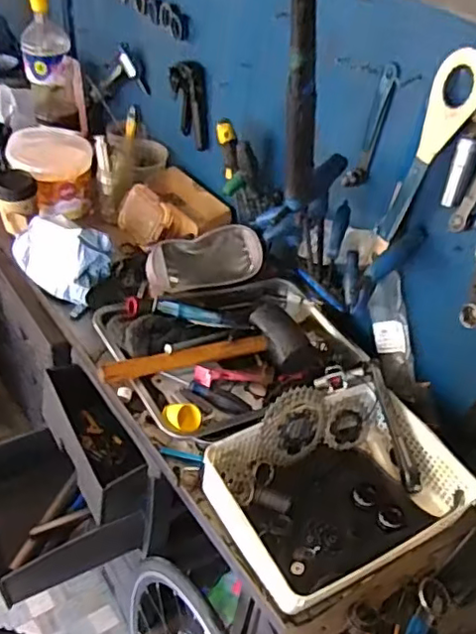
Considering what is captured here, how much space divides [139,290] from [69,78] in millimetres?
582

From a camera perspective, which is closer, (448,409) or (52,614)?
(448,409)

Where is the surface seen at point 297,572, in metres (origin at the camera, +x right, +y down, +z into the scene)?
(0.079, 0.344, 0.728)

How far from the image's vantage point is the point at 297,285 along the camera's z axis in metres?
1.12

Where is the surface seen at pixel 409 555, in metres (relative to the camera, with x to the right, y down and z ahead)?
(0.238, 0.333, 0.765)

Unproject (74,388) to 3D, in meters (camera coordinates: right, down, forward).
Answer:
(-0.339, 0.159, 1.209)

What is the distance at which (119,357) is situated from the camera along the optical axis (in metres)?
0.87

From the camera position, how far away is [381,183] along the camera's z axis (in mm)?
978

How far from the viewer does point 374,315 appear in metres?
1.03

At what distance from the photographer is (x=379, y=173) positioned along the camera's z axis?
0.97 m

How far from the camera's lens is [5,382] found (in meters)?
2.08

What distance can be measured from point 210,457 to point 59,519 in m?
0.52

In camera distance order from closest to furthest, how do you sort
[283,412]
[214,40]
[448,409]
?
[283,412] → [448,409] → [214,40]

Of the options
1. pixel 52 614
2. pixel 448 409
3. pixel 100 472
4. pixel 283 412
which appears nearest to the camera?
pixel 283 412

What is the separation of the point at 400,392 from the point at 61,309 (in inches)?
24.86

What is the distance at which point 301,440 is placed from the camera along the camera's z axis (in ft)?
2.84

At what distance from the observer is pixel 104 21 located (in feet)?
4.93

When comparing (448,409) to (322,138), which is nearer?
(448,409)

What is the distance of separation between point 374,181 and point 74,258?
522mm

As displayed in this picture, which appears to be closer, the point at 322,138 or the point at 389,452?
the point at 389,452

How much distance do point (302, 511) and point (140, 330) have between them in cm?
36.0

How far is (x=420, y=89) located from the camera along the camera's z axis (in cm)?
87.2

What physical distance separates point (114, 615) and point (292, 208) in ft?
3.85
